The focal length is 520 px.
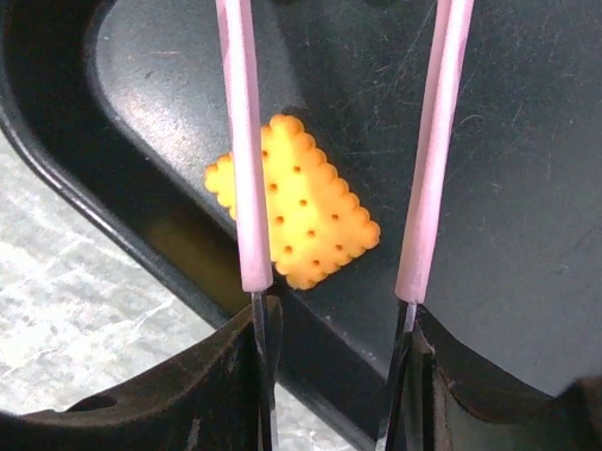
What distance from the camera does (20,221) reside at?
17.0cm

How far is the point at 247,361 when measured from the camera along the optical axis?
113mm

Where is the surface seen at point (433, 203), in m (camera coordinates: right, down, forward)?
(0.029, -0.005, 0.111)

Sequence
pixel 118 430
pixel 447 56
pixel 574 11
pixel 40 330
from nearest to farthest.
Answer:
pixel 118 430 < pixel 447 56 < pixel 574 11 < pixel 40 330

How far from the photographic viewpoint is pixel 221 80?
15.0 cm

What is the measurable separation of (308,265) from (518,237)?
67 millimetres

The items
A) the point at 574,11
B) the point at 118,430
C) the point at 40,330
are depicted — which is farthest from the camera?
the point at 40,330

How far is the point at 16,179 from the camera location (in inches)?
6.51

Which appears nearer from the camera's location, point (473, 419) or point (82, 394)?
point (473, 419)

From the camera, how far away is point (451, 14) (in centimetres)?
10.9

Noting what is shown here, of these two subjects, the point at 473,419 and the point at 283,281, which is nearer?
the point at 473,419

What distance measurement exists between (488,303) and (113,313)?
4.95 inches

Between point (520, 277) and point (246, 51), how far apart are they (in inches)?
4.40

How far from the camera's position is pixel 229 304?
15.1cm

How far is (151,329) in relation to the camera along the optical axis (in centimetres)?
18.0

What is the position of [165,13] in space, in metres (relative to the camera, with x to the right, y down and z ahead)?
(-0.036, -0.057, 0.145)

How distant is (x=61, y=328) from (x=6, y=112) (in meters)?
0.08

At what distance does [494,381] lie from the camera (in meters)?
0.08

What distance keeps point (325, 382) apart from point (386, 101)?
0.286ft

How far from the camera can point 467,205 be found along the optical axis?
0.16m

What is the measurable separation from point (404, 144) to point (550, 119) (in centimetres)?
4.4

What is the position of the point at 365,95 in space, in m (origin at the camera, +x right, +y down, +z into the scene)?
(0.019, -0.037, 0.148)

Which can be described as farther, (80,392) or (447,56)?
(80,392)
